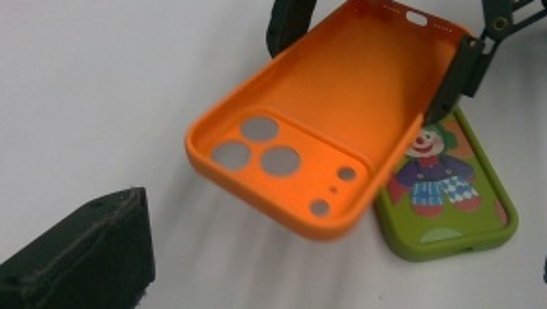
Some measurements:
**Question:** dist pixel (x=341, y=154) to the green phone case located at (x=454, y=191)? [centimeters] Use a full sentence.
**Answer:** Measured point to point, pixel (x=341, y=154) and the green phone case located at (x=454, y=191) are 9.6cm apart.

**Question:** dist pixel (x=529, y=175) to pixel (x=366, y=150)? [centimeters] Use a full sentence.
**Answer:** Measured point to point, pixel (x=529, y=175) and pixel (x=366, y=150) are 14.7cm apart.

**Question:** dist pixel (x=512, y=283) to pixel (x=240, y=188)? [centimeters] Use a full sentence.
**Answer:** Measured point to point, pixel (x=512, y=283) and pixel (x=240, y=188) are 16.2cm apart.

